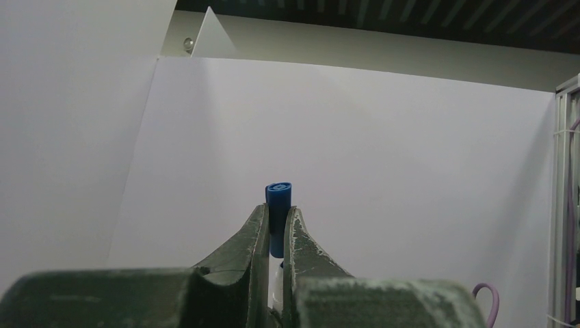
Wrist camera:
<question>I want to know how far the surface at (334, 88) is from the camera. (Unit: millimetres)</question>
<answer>731 mm.</answer>
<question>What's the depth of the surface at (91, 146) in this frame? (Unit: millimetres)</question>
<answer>628 mm.</answer>
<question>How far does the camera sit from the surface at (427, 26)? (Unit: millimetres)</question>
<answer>2007 mm.</answer>
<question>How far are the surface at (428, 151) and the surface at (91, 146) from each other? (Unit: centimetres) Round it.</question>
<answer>75 cm.</answer>
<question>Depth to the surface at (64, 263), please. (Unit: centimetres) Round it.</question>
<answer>62 cm.</answer>
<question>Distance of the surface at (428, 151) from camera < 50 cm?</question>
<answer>No.</answer>
